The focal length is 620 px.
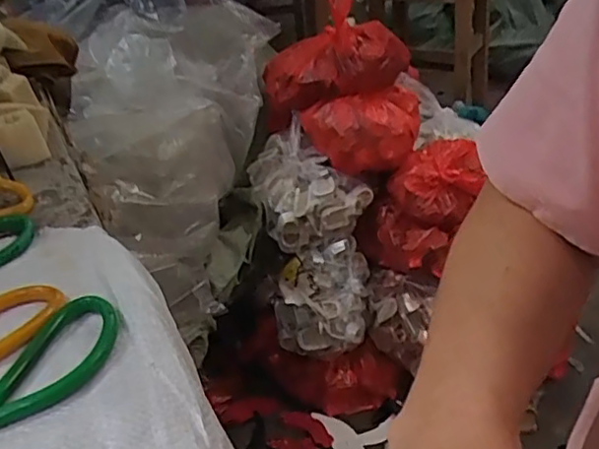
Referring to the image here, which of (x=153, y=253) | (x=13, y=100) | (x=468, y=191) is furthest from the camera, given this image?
(x=468, y=191)

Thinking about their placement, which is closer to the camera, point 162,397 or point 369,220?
point 162,397

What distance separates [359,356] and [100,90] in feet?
2.162

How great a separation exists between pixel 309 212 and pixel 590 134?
845 millimetres

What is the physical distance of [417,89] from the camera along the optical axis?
1273 mm

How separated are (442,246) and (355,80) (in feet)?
1.120

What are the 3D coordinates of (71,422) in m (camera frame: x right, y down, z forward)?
(-0.120, 0.104, 0.325)

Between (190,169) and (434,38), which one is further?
(434,38)

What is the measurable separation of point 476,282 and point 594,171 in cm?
7.3

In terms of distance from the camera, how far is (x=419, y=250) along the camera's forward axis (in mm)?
1095

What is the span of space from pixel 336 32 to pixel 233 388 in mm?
710

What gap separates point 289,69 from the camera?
46.40 inches

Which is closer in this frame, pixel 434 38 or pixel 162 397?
pixel 162 397

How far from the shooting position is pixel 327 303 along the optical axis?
43.71 inches

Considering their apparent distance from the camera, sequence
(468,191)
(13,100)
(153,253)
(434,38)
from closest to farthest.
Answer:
(13,100), (153,253), (468,191), (434,38)

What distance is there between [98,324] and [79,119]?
0.695 metres

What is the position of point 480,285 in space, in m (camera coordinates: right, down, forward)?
(0.086, 0.029, 0.296)

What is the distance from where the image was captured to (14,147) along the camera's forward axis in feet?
1.780

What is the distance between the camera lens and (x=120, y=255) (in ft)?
1.433

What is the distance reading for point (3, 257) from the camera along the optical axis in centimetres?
43.8

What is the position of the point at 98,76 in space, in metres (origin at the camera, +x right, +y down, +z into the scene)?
(-0.324, -0.239, 0.998)

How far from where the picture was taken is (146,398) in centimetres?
33.3

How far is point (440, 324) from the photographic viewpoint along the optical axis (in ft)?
0.950
